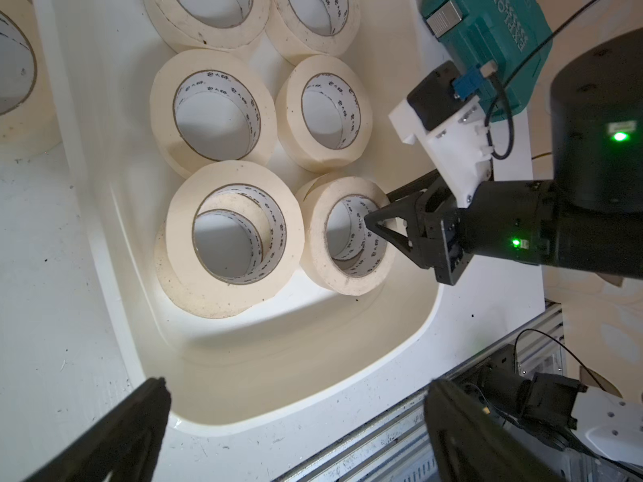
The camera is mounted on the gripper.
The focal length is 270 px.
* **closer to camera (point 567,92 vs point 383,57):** Point 567,92.
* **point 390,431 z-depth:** 0.403 m.
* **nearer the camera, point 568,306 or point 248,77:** Point 248,77.
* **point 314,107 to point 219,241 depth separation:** 0.057 m.
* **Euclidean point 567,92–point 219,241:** 0.276 m.
